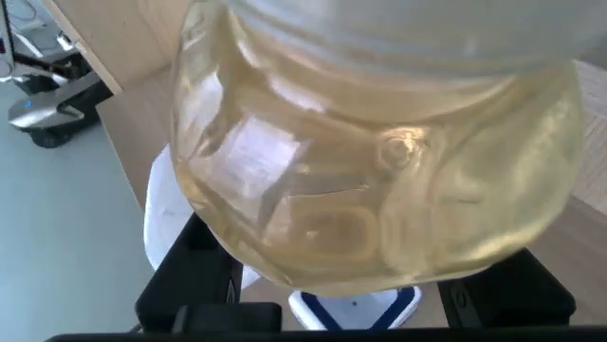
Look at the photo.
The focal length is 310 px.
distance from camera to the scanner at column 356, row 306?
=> 12.1 inches
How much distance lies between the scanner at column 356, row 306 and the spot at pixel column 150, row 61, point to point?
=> 26.0 inches
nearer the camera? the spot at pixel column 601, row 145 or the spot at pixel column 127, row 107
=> the spot at pixel column 601, row 145
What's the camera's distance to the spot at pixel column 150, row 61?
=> 27.0 inches
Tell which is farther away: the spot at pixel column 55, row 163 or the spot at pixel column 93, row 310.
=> the spot at pixel column 55, row 163
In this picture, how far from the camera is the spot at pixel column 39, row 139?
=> 61.2 inches
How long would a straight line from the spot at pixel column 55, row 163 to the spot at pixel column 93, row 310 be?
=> 34.2 inches
